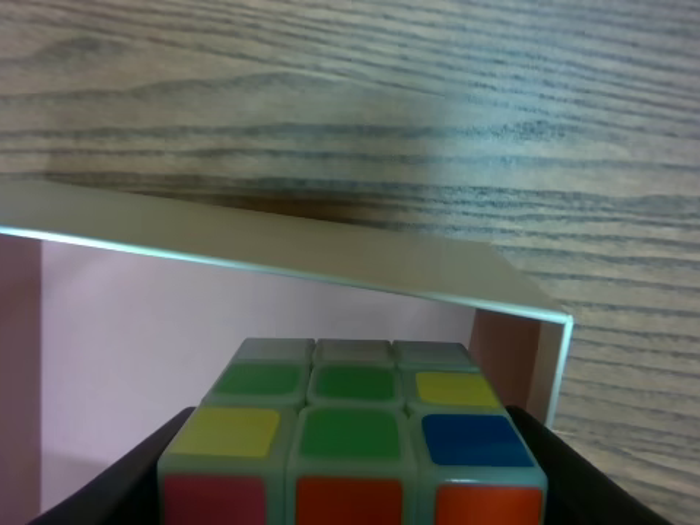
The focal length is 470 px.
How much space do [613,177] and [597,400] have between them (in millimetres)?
88

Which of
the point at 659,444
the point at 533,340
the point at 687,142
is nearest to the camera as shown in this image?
the point at 533,340

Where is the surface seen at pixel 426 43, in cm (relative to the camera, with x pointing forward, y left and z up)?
(17.3, -2.8, 8.1)

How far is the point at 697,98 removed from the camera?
16.6 centimetres

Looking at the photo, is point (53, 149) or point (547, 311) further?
point (53, 149)

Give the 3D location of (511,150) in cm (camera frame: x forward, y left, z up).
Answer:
(17.7, -6.0, 4.2)

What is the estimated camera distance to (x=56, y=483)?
0.732 feet

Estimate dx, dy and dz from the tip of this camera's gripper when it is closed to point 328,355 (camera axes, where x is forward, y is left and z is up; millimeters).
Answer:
(7, 4, 15)

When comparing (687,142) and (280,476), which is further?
(687,142)

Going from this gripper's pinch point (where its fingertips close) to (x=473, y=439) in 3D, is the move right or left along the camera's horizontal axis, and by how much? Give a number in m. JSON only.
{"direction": "right", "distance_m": 0.020}

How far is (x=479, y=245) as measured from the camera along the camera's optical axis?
0.583ft

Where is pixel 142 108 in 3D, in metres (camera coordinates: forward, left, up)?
(0.189, 0.084, 0.062)

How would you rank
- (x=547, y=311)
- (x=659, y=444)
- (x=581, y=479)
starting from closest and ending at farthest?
(x=581, y=479)
(x=547, y=311)
(x=659, y=444)

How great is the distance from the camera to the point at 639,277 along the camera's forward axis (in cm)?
18.0

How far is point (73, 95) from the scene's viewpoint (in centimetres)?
19.1

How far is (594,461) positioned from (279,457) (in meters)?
0.177

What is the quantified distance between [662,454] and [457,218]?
12.8 cm

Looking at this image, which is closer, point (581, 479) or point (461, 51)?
point (581, 479)

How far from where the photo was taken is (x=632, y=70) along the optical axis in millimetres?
167

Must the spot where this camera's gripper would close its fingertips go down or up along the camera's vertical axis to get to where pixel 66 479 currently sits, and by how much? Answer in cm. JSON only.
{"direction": "down", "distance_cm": 6.8}

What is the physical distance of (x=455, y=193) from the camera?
0.182m

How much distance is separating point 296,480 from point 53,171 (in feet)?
0.626

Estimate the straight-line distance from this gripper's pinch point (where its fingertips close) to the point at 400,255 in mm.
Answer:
54

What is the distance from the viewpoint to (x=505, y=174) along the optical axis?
0.585 ft

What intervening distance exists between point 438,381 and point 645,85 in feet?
0.475

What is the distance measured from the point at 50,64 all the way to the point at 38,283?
9.1 centimetres

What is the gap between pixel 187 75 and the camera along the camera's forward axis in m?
0.185
